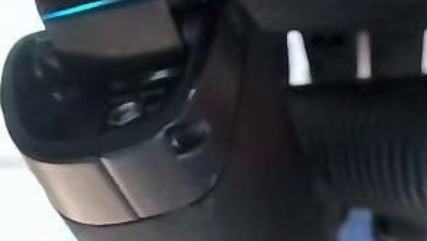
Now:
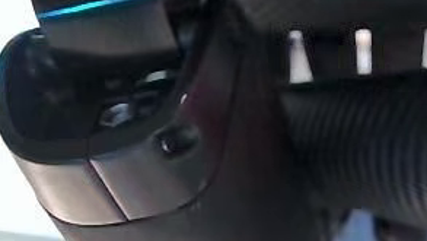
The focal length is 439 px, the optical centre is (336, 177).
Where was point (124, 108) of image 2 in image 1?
on the gripper
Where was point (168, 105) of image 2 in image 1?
on the gripper
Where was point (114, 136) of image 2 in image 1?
on the gripper
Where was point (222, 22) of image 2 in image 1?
on the gripper
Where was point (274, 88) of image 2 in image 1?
on the gripper
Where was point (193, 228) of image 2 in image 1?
on the gripper
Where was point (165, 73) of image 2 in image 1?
on the gripper
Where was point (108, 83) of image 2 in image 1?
on the gripper
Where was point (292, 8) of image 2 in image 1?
on the gripper
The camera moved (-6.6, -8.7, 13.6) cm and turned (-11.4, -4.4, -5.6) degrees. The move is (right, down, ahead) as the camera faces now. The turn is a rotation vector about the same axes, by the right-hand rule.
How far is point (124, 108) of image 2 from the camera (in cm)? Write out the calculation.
Match in image 1: it moves with the camera, so can't triangulate
Depth by eye ≈ 6.5 cm
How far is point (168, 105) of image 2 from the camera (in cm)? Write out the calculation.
Match in image 1: it moves with the camera, so can't triangulate
Depth by eye ≈ 6.2 cm
